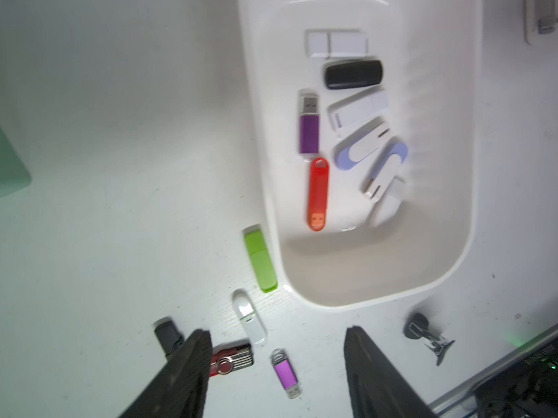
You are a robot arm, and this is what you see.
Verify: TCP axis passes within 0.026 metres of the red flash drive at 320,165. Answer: no
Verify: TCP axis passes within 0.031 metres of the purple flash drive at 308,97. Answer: no
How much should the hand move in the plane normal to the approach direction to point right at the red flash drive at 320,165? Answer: right 0.036 metres, then up 0.020 metres
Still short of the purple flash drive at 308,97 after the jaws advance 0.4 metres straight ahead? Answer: no
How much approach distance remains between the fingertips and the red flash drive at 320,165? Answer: 0.147 metres
